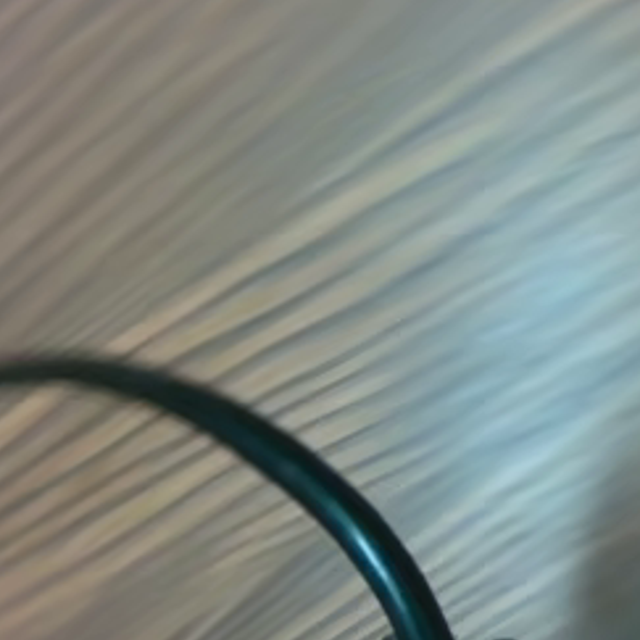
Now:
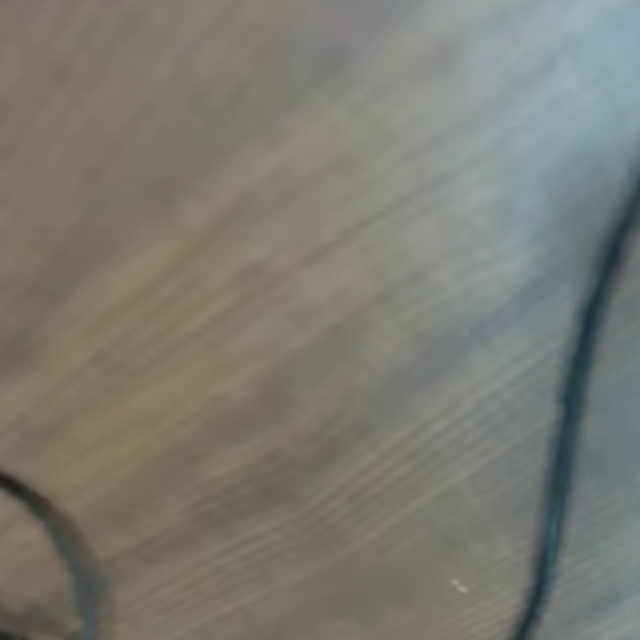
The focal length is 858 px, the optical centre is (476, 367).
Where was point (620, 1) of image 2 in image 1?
[515, 219]
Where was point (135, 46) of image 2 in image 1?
[11, 236]
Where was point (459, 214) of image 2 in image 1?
[338, 429]
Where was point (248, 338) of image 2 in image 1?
[86, 561]
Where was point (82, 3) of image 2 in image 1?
out of view
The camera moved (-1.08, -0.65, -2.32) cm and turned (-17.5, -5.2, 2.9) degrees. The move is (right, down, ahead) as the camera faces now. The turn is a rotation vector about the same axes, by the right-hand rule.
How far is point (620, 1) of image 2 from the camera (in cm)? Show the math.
In image 1: (515, 219)
Lens distortion: small
With the camera's turn undone = (515, 219) rotated by (17.5, 5.2, -2.9) degrees = (587, -83)
Disparity in y = -83 - 1 = -84 px
Pixels from centre = -83 - 367 = -450 px
Depth = (focal length * move down - pixels from centre * move ahead) / disparity = (858 * (-0.65) - (-450) * (-2.32)) / (-84) = (-557.7 - 1044) / (-84) = -1601.7 / (-84) = 19.1 cm
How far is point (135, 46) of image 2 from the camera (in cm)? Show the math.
In image 1: (11, 236)
Lens distortion: small
With the camera's turn undone = (11, 236) rotated by (17.5, 5.2, -2.9) degrees = (57, -17)
Disparity in x = 57 - 135 = -78 px
Pixels from centre = 57 - 476 = -419 px
Depth = (focal length * move right - pixels from centre * move ahead) / disparity = (858 * (-1.08) - (-419) * (-2.32)) / (-78) = (-926.64 - 972.08) / (-78) = -1898.72 / (-78) = 24.3 cm
